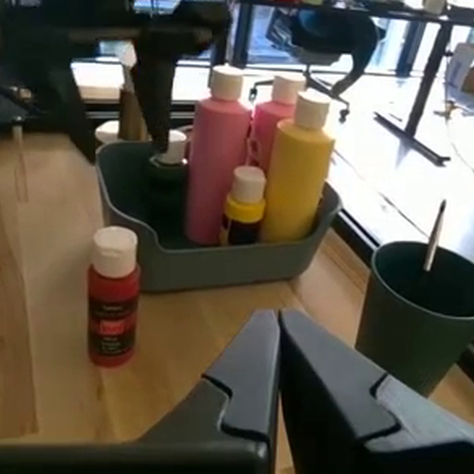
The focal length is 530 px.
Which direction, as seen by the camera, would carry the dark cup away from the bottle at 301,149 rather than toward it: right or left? right
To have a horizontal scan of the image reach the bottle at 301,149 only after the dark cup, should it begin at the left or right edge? right
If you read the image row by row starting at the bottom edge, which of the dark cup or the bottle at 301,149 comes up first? the dark cup
